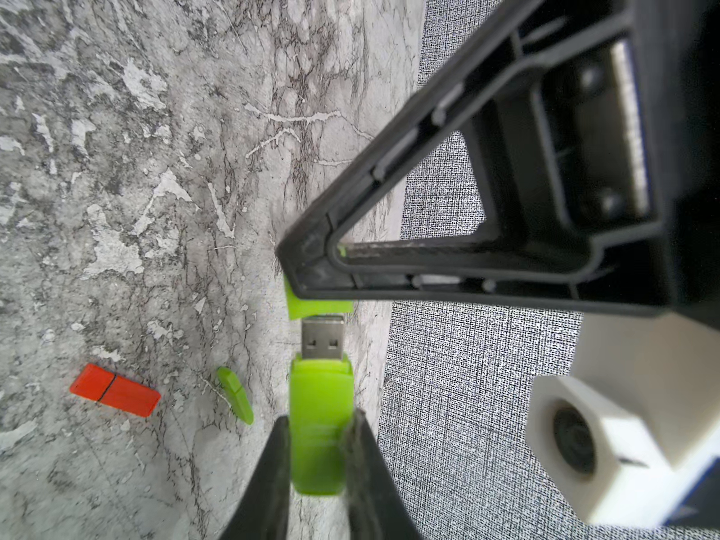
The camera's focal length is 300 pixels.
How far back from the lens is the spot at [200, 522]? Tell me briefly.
Somewhere near 10.3 in.
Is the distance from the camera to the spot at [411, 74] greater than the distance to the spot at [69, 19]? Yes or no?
Yes.
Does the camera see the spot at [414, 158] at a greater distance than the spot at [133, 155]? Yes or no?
No.
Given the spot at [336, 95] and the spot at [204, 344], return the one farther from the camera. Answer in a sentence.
The spot at [336, 95] is more distant.
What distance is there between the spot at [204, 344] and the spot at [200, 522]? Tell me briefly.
About 6.1 in, straight-line.
